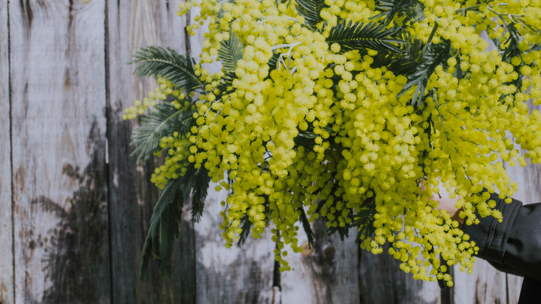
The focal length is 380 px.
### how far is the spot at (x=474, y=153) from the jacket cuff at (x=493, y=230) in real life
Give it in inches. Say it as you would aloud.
Eight inches

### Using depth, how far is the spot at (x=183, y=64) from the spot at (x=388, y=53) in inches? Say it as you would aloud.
Fourteen inches

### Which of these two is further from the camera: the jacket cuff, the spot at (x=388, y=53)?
The jacket cuff

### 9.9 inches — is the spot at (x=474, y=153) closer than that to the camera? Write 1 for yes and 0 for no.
0

